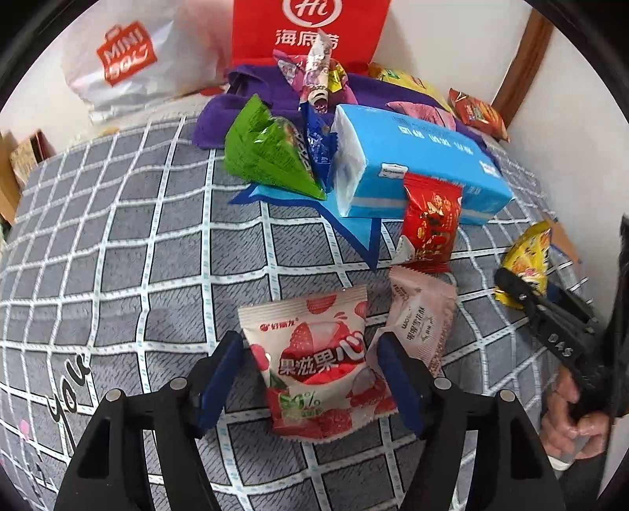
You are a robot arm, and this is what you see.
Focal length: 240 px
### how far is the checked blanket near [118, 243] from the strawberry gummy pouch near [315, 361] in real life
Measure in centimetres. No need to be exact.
around 16 centimetres

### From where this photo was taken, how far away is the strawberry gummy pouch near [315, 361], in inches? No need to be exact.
around 4 inches

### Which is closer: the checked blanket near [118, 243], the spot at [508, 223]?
the checked blanket near [118, 243]

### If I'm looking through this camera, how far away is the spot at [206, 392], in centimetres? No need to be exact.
around 7 centimetres

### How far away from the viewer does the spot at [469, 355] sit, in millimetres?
around 126 millimetres

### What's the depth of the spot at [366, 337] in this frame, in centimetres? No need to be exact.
around 13 centimetres

